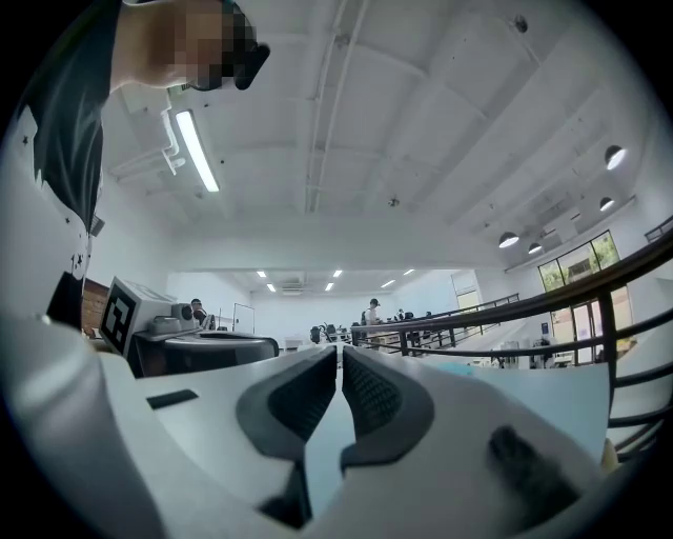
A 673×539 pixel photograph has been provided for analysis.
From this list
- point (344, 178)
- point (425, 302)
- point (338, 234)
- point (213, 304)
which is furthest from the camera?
point (425, 302)

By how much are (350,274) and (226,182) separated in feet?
14.149

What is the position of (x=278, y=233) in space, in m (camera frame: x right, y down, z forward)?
(-1.223, -0.766, 3.154)

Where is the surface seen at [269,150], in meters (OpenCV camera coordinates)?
(-1.054, -1.879, 2.045)

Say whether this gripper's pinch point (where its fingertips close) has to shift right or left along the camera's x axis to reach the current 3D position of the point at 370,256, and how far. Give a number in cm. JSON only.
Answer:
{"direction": "right", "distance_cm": 74.7}

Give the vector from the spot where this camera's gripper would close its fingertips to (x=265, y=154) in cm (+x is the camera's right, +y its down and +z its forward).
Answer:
(-113.3, -189.9, 198.6)

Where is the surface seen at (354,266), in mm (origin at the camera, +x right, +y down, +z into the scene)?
(381, -69, 3395)

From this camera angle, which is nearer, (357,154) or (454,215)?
(357,154)

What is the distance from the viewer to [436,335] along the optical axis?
454.3cm

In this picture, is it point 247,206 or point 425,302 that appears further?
point 425,302

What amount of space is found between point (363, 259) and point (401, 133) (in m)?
2.464

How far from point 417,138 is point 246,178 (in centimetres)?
314.4

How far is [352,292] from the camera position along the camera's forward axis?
18.213 ft

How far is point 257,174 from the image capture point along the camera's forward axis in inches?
94.41

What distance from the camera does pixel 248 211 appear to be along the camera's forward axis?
3.159 metres

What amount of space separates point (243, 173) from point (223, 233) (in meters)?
1.332

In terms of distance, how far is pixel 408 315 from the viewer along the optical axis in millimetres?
4732

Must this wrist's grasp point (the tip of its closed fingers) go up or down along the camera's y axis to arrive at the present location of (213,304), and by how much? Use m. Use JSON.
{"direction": "down", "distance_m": 1.026}

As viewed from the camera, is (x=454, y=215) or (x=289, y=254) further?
(x=454, y=215)

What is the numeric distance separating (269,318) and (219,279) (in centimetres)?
218.4

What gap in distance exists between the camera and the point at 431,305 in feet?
16.909

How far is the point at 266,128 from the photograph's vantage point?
1724mm

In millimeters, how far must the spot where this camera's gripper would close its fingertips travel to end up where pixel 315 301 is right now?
5681

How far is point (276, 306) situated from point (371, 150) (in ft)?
17.505

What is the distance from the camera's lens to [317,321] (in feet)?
17.927

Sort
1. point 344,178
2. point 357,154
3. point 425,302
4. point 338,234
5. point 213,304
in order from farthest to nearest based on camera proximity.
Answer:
point 425,302
point 213,304
point 338,234
point 344,178
point 357,154

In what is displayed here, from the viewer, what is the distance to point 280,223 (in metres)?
3.221
